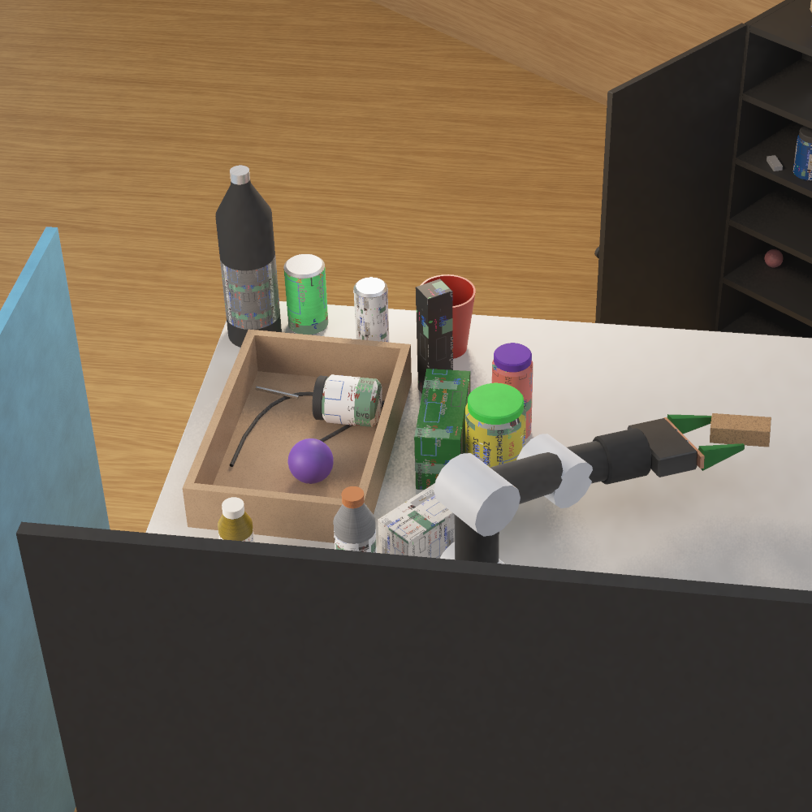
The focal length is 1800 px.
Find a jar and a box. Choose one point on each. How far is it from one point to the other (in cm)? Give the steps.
Jar: at (347, 400), depth ≈ 270.3 cm
Box: at (740, 429), depth ≈ 257.4 cm
Offset in the image plane ≈ 56.7 cm
Depth offset = 270.3 − 257.4 = 12.9 cm
Distance = √(offset in the image plane² + depth offset²) = √(56.7² + 12.9²) = 58.1 cm
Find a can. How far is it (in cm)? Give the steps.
Pixel: (371, 310)
Opposite edges: (370, 277), (372, 340)
Span in pixels = √((372 − 370)² + (340 − 277)²) = 63 px
Actual span ≈ 10.0 cm
Depth = focal length × actual span / span in pixels = 1800 × 10.0 / 63 = 285.7 cm
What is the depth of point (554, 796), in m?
2.228
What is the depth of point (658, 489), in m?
2.634
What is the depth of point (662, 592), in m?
1.980
